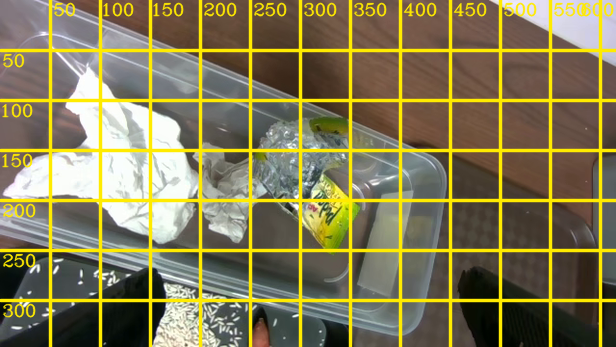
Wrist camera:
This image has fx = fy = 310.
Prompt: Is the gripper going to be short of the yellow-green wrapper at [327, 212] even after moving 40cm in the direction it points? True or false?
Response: False.

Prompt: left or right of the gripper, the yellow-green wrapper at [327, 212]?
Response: Right.

